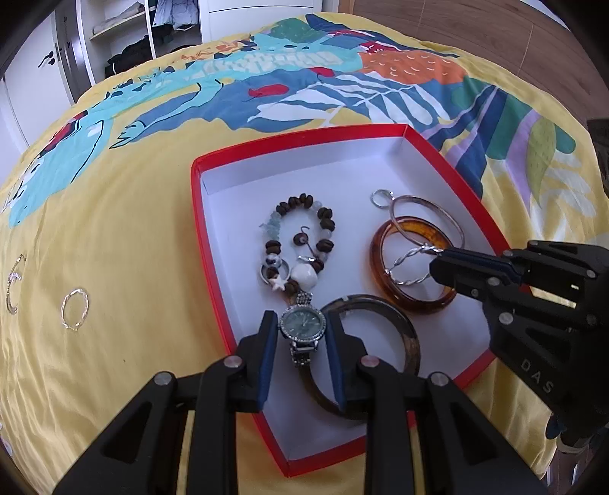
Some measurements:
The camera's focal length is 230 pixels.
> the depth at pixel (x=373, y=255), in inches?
6.1
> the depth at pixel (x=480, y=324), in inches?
5.3
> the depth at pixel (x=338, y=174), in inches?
7.7
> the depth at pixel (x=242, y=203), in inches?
6.9
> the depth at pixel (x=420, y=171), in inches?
7.7
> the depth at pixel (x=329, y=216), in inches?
6.6
